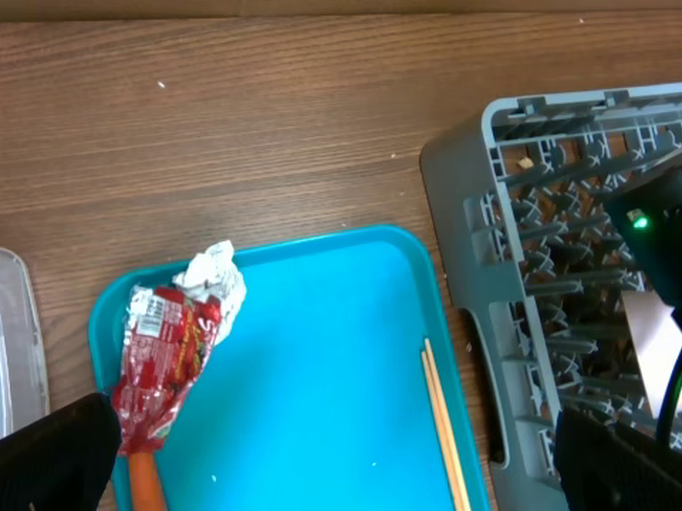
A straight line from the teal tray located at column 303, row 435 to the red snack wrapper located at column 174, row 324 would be 6 inches long.
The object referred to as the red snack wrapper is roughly 5 inches long.
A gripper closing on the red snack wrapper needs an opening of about 2 inches.
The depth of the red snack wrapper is 14 inches.
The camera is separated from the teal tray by 16 inches.
